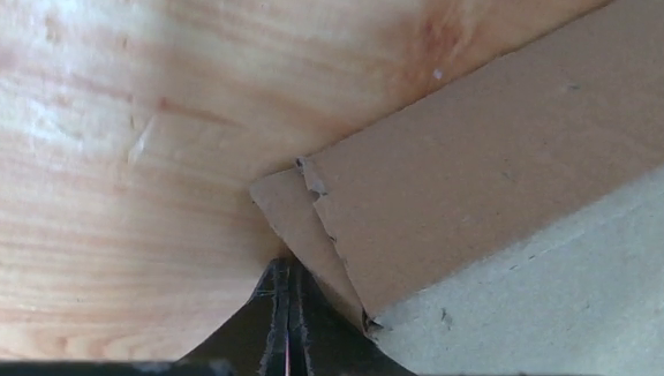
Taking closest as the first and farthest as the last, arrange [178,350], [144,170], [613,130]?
1. [613,130]
2. [144,170]
3. [178,350]

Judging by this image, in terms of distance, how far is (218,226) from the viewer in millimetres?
138

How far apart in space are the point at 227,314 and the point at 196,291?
14 mm

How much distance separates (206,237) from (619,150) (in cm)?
10.0

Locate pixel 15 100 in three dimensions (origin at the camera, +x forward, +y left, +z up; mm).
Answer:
(109, 72, 20)

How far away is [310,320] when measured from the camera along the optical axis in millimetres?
98

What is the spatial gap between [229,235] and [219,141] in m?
0.029

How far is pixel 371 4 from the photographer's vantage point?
0.121 m

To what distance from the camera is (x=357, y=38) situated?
12.4 centimetres

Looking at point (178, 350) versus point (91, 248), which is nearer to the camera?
point (91, 248)

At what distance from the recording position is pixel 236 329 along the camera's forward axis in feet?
0.301

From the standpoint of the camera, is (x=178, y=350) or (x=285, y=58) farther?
(x=178, y=350)

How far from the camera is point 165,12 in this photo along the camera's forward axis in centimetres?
10.9

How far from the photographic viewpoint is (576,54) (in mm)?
126

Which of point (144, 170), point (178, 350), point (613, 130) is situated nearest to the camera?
point (613, 130)

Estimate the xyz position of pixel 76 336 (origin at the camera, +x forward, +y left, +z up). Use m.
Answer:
(0.142, 0.077, -0.045)

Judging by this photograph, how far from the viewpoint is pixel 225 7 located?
0.112 m

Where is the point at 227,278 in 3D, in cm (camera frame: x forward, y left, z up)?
(14.7, 3.2, -2.7)

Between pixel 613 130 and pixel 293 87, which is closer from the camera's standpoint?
pixel 613 130

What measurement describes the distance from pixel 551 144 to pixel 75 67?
0.343 ft

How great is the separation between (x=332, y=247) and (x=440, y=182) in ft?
0.089

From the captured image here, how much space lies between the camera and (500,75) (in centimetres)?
13.0

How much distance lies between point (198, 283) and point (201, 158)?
0.040 meters
